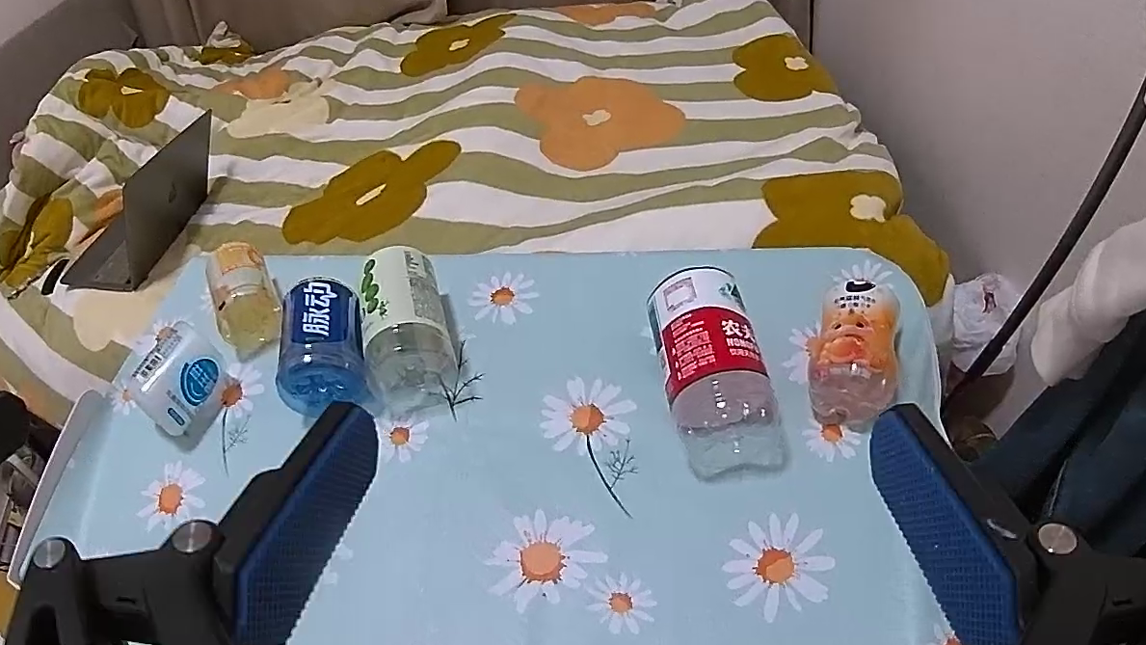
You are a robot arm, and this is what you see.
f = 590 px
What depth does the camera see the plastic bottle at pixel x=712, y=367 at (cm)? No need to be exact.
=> 34 cm
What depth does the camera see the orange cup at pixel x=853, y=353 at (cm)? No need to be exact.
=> 34 cm
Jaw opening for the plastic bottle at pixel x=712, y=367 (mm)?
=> 61 mm
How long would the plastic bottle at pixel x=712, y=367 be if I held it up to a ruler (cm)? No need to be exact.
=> 14 cm
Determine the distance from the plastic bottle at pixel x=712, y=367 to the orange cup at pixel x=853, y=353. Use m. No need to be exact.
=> 0.09 m
